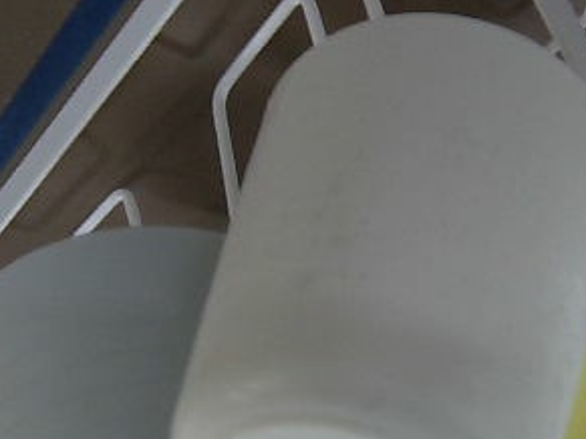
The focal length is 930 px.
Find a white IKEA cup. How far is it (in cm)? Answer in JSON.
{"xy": [391, 349], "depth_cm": 12.9}
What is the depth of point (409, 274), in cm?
13.5
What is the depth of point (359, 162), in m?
0.146
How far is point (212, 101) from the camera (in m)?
0.273
